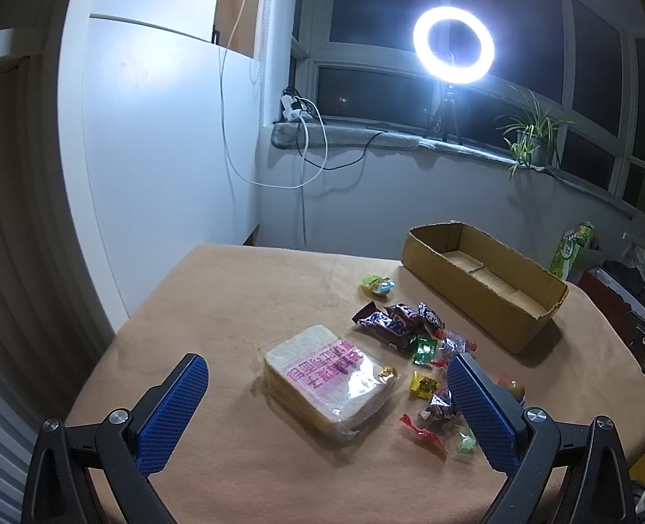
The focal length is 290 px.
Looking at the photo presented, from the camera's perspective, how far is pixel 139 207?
0.33 metres

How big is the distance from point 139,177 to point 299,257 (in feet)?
0.93

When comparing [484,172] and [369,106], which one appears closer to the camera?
[484,172]

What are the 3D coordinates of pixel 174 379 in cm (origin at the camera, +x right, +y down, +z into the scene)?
(-5.1, 4.0, 8.3)

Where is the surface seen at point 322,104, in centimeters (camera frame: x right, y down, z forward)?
(-0.5, -86.4, 139.9)

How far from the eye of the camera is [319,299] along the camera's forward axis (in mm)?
380

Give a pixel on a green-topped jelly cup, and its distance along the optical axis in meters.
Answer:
(377, 284), 0.387 meters

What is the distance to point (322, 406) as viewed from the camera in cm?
20.3

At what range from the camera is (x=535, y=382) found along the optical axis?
0.827 feet

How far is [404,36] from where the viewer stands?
3.669 ft

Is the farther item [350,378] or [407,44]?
[407,44]

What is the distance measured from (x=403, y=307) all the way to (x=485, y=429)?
0.24 meters

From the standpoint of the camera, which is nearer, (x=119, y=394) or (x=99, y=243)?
(x=119, y=394)

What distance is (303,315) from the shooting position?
351 mm

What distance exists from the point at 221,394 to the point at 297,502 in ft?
0.41

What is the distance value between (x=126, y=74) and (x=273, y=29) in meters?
0.64

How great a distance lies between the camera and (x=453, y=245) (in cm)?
52.3

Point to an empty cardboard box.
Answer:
(486, 284)

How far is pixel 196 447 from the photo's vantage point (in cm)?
18.6
